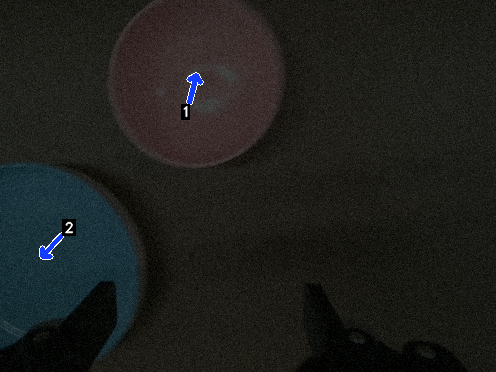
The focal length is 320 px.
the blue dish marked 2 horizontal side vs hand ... left
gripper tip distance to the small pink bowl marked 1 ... 0.199 m
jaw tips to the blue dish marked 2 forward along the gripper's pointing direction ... 0.148 m
